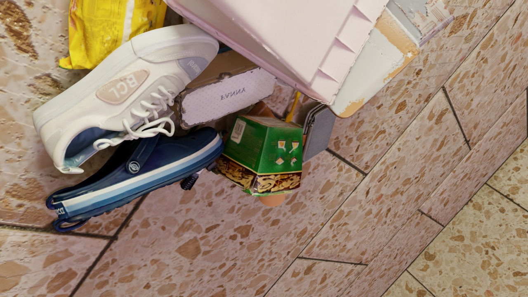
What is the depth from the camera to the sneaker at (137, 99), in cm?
44.1
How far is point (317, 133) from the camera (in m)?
0.782
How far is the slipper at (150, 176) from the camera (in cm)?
54.1
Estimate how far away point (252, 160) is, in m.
0.554
